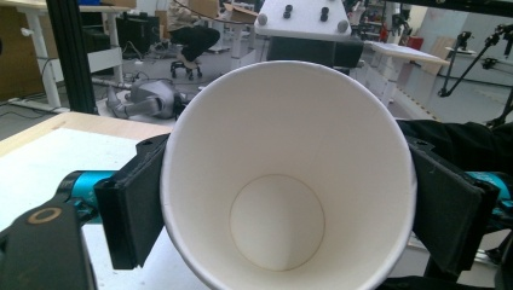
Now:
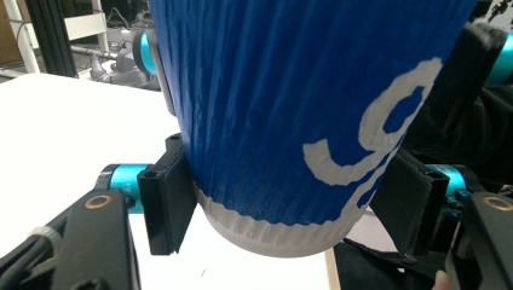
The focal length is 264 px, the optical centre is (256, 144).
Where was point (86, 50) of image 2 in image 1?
[102, 81]
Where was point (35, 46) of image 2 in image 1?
[58, 80]
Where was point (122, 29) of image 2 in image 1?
[136, 60]
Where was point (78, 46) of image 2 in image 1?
[94, 77]
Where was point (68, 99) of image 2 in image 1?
[97, 137]
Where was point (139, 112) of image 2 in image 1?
hidden
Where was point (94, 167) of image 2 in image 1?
hidden
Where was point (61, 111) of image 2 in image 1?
[92, 148]
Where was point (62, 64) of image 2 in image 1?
[83, 98]
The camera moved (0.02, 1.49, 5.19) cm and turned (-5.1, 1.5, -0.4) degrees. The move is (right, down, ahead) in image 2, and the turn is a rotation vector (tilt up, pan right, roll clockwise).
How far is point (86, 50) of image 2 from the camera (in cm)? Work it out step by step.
Match in image 1: (102, 81)
Lens distortion: small
Without the rotation = (102, 81) rotated by (5.1, -1.5, 0.4) degrees = (89, 53)
Parallax in x = 89 − 86 = 3 px, too small to triangulate
Depth by eye ≈ 238.7 cm
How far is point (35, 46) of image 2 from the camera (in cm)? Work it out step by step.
Match in image 1: (58, 80)
Lens distortion: small
Without the rotation = (58, 80) rotated by (5.1, -1.5, 0.4) degrees = (42, 51)
Parallax in x = 42 − 35 = 7 px, too small to triangulate
Depth by eye ≈ 173.4 cm
